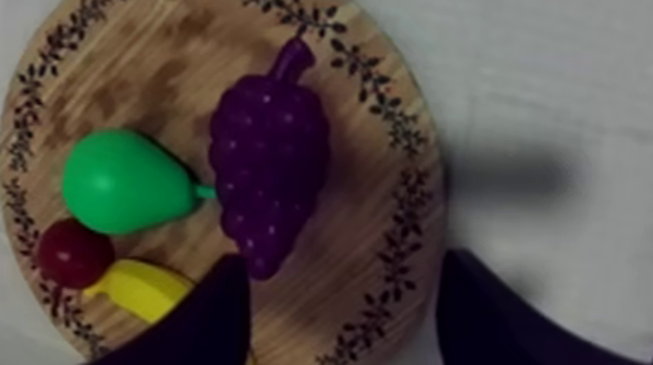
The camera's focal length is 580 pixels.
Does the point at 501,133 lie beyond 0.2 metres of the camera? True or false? True
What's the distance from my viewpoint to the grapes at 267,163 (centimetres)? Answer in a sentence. The range from the camera to the grapes at 267,163 is 30.8 centimetres.
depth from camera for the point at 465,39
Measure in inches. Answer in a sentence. The point at 465,39 is at a depth of 12.8 inches.
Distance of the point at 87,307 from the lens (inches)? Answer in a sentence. Looking through the camera, the point at 87,307 is about 15.8 inches away.
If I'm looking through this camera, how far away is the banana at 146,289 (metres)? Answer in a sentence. The depth of the banana at 146,289 is 0.357 metres.
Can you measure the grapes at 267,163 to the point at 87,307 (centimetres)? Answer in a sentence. The 3D distance between the grapes at 267,163 and the point at 87,307 comes to 20.6 centimetres.
